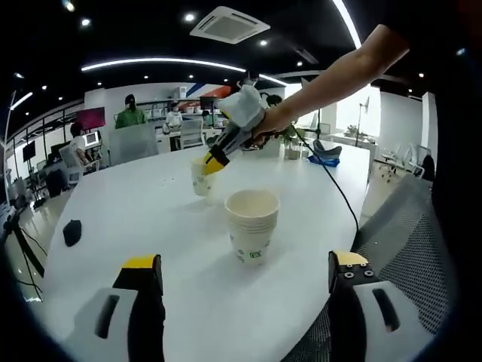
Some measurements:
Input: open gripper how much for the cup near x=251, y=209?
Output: 0.058 m
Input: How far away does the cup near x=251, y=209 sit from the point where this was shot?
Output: 0.238 m
